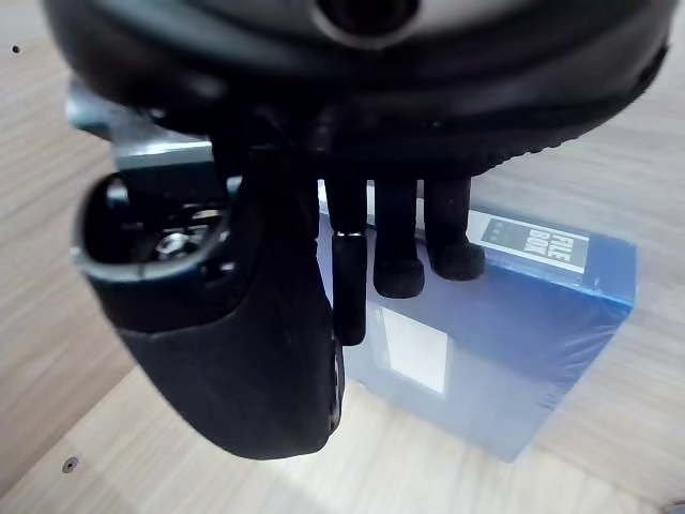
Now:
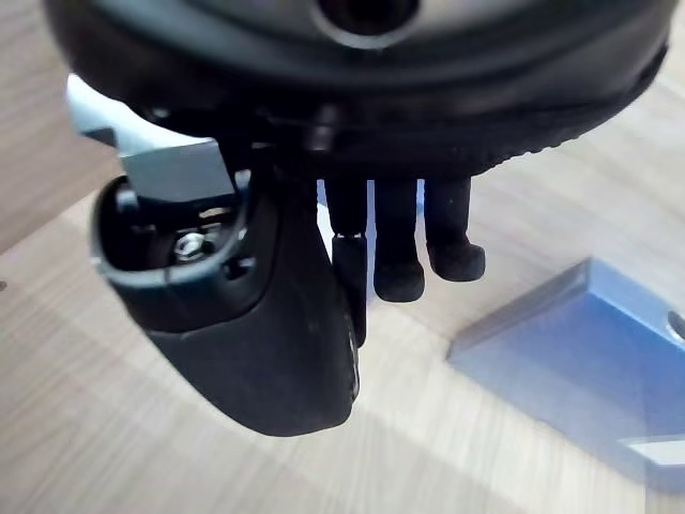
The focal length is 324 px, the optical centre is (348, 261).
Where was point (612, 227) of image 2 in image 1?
out of view
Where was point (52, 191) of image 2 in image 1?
hidden
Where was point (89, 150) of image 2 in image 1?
hidden
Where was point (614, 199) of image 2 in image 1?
out of view
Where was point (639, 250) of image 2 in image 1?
out of view
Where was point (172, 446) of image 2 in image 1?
out of view
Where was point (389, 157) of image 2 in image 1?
on the gripper
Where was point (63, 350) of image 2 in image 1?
out of view
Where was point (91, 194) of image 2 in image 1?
hidden
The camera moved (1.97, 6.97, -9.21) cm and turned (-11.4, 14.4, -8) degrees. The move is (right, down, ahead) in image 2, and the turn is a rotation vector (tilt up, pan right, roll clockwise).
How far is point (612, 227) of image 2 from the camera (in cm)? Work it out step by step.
In image 1: out of view, so can't triangulate
Depth ~ 22.8 cm
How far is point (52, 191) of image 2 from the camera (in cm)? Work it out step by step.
In image 1: hidden, so can't triangulate
Depth ~ 39.9 cm
